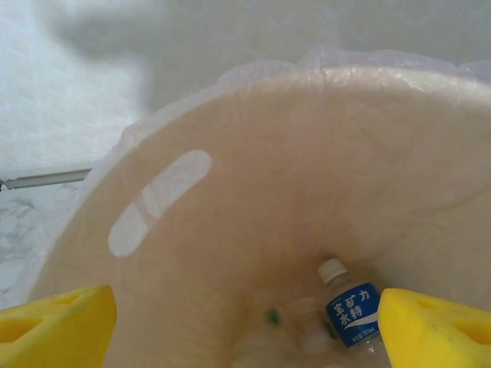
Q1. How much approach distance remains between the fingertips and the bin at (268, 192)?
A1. Roughly 16 cm.

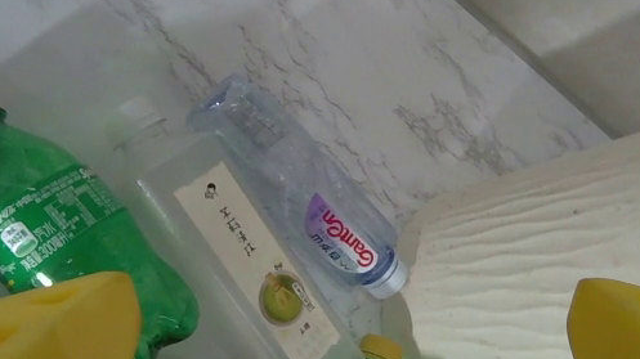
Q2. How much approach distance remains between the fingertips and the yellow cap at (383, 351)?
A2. Roughly 15 cm.

